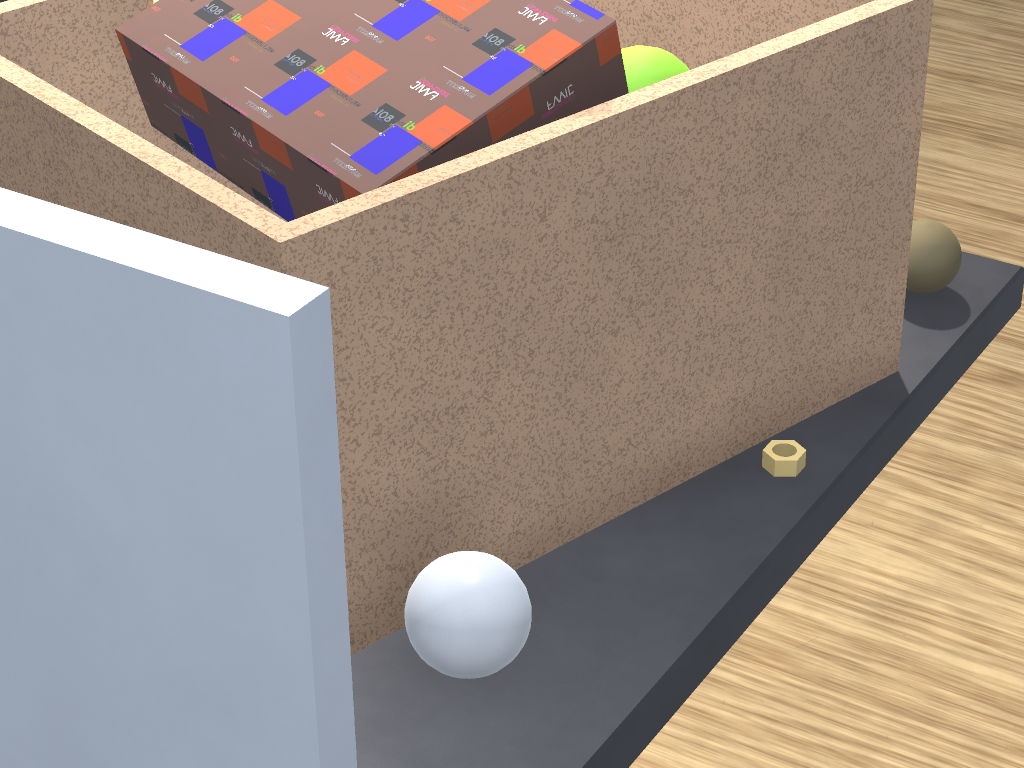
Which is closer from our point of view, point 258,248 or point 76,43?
point 258,248

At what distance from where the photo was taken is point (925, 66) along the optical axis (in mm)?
1137

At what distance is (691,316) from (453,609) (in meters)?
0.208

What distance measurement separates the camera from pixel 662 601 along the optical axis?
1.055 m

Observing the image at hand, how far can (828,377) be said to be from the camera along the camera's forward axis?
1.189 m

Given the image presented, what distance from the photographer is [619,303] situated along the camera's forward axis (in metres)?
1.050

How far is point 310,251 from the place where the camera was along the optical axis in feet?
2.978

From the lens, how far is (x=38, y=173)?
1.043 m

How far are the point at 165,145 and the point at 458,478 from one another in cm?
29.5

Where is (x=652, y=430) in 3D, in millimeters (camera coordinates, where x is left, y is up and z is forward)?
(-69, -23, 1106)

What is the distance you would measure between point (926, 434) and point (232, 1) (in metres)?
1.444

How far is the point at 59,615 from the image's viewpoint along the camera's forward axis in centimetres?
77.1

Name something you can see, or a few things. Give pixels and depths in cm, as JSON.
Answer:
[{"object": "box", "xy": [361, 85], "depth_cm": 101.7}]

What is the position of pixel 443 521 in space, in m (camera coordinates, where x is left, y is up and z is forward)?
(0.031, -0.063, 1.028)

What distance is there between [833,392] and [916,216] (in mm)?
1664

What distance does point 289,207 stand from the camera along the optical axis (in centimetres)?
104.3

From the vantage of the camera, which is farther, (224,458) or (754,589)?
(754,589)

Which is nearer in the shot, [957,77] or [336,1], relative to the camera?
[336,1]
